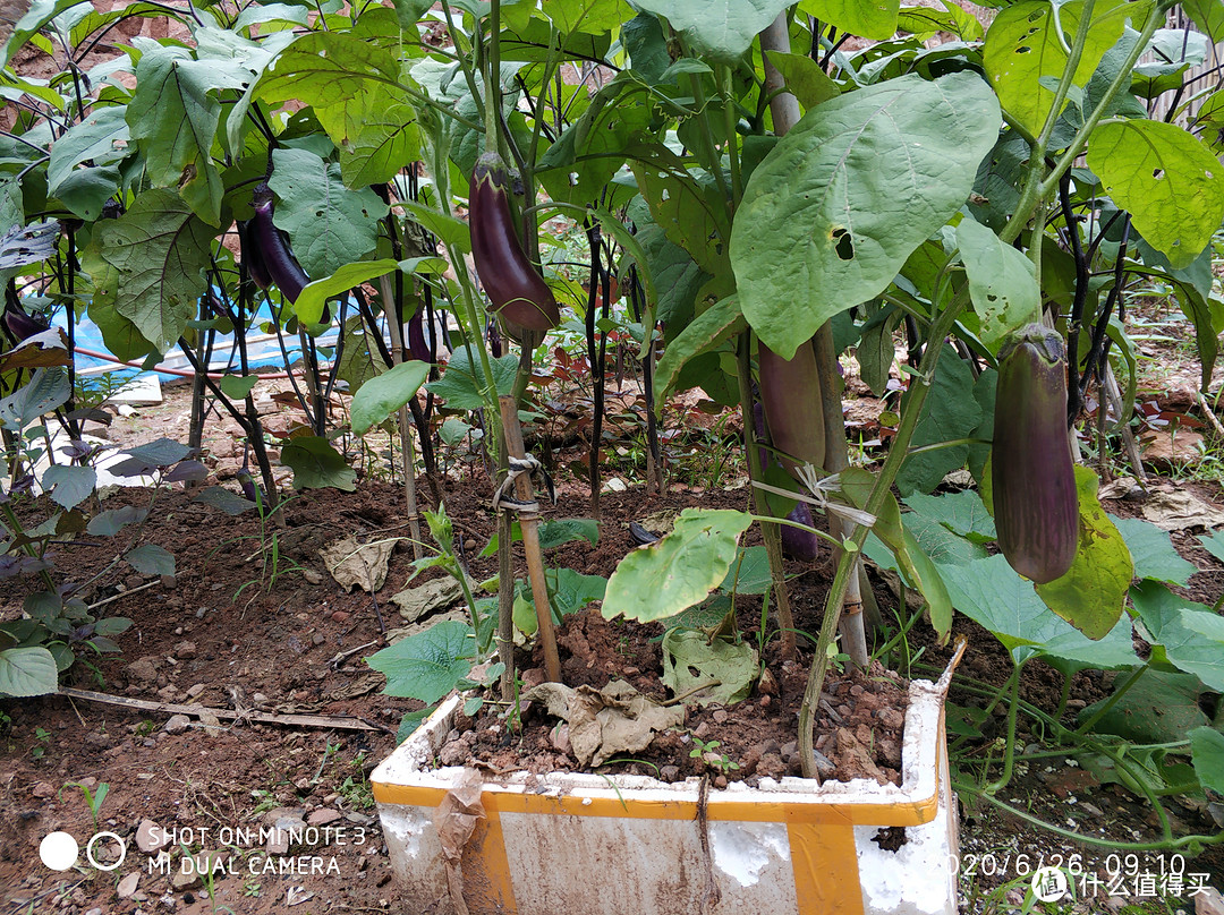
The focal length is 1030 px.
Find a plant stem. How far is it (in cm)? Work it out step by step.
Location: (861, 531)
Endpoints: (804, 774), (965, 289)
Span in the image = sqrt((965 - 804)^2 + (774 - 289)^2) = 511 px
Physical span: about 39.3 cm
Distance = focal length * physical span / span in the image = 1030 * 39.3 / 511 = 79.2 cm
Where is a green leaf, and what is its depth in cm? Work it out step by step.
Location: (856, 199)
Endpoints: (744, 309), (976, 77)
Span in the image = sqrt((976 - 744)^2 + (309 - 77)^2) = 328 px
Physical span: about 21.7 cm
Distance = focal length * physical span / span in the image = 1030 * 21.7 / 328 = 68.1 cm
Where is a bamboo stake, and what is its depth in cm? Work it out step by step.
Location: (530, 539)
Endpoints: (506, 395), (554, 682)
Span in the image = sqrt((554 - 506)^2 + (682 - 395)^2) = 291 px
Physical span: about 26.6 cm
Distance = focal length * physical span / span in the image = 1030 * 26.6 / 291 = 94.2 cm
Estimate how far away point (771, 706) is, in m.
0.983
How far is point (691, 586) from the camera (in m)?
0.755
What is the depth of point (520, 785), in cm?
88.3
